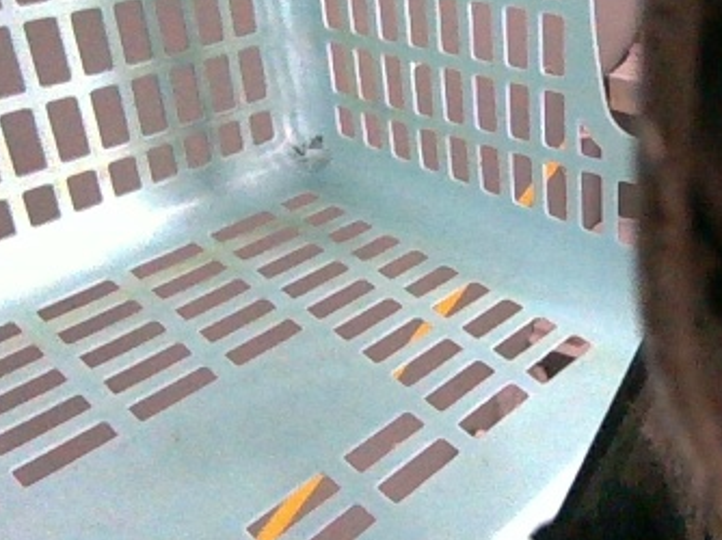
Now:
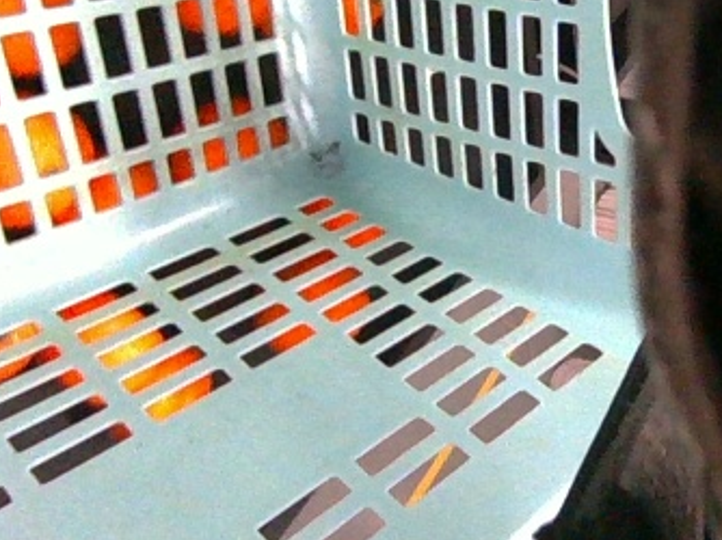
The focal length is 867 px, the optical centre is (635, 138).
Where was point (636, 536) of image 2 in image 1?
on the gripper
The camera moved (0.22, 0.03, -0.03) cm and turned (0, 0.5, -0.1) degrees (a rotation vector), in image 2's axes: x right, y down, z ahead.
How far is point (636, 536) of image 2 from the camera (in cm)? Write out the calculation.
In image 1: it moves with the camera, so can't triangulate
Depth by eye ≈ 6.1 cm
